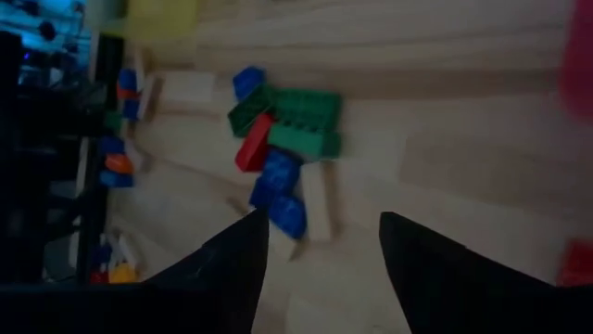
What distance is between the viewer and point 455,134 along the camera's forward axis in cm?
22.6

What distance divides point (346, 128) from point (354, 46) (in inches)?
2.98

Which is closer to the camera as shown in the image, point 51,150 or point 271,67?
point 271,67

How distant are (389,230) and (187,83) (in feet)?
1.387

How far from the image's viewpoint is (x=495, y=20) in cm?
21.2

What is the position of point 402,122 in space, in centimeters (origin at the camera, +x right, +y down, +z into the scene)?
(8.5, -3.8, 25.1)

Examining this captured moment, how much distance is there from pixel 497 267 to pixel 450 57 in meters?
0.208

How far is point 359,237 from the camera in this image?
27.1 centimetres

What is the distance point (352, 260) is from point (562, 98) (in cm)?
19.4

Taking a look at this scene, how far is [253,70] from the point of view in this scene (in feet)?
1.096

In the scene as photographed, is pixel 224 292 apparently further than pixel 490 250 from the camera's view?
No

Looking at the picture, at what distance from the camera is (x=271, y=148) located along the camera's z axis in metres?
0.317

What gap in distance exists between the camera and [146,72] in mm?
502

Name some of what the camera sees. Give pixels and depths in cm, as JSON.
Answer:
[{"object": "green studded brick", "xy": [306, 121], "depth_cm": 28.4}, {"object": "red brick", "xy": [250, 145], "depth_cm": 31.3}]

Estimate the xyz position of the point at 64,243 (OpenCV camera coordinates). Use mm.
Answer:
(-595, 188, 755)

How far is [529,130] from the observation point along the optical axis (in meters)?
0.199

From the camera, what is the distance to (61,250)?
769mm
